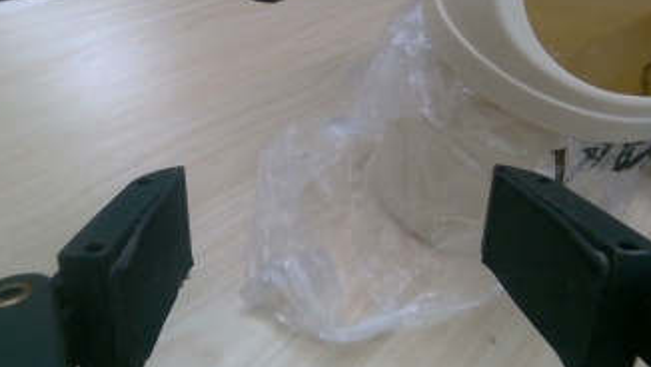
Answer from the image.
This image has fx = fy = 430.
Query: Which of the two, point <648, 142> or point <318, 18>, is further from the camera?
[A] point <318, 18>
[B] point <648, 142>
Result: [A] point <318, 18>
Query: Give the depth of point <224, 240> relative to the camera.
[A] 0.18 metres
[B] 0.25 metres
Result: [B] 0.25 metres
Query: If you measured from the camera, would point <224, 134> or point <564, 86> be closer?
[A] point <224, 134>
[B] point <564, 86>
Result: [B] point <564, 86>
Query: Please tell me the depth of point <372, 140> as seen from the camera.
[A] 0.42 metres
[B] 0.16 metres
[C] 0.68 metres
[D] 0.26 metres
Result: [D] 0.26 metres
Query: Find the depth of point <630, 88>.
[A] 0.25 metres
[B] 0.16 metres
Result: [A] 0.25 metres
